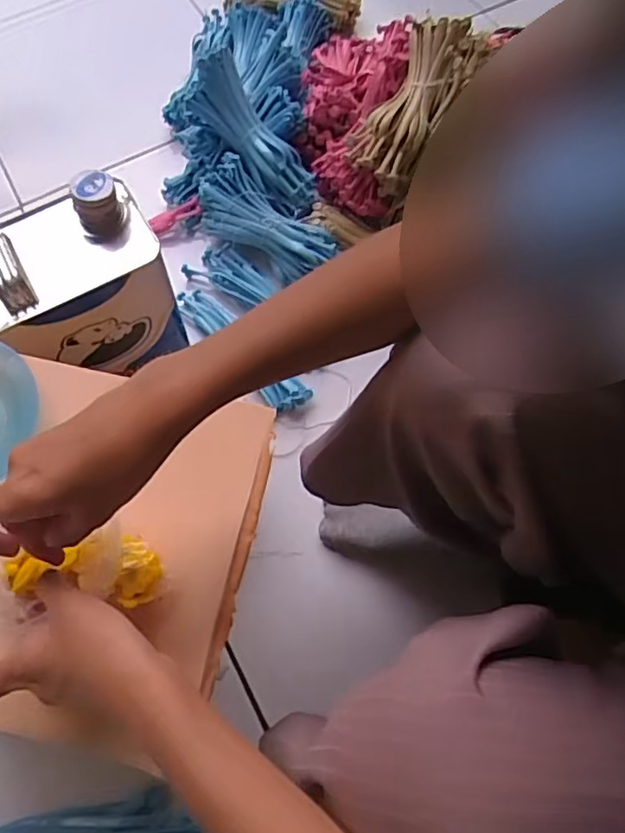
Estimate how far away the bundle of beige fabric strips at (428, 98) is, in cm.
72.1
